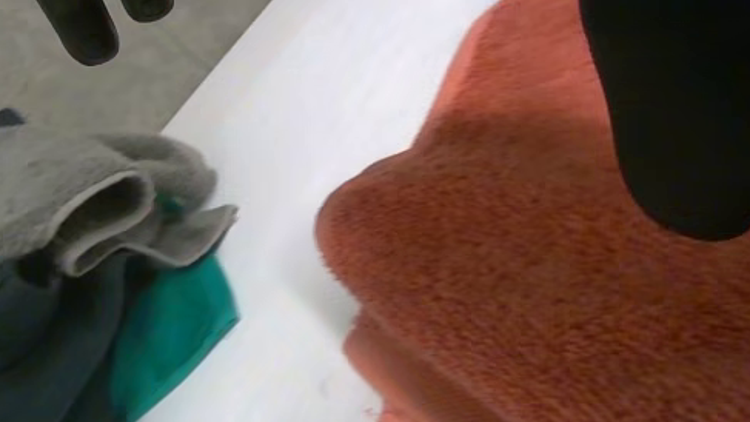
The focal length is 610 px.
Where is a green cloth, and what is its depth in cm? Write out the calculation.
Position in the image: (185, 313)
Opposite edges: (111, 394), (221, 271)
Apparent size = sqrt((221 - 111)^2 + (394 - 271)^2) = 165 px
Physical size: about 9.2 cm
Distance from the camera = focal length * physical size / apparent size = 610 * 9.2 / 165 = 34.0 cm
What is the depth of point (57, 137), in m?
0.380
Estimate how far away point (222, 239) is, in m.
0.408
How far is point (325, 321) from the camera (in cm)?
28.4
